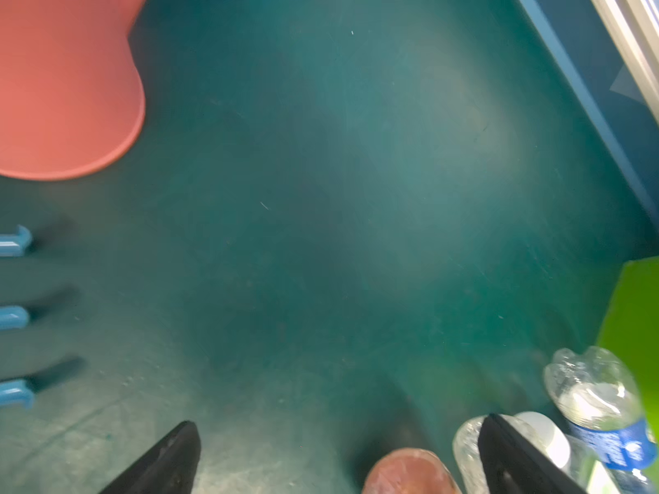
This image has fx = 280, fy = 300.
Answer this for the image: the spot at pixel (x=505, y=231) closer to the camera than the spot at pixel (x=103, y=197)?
No.

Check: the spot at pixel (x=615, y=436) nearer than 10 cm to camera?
No.

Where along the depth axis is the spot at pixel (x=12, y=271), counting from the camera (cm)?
13.5 cm.

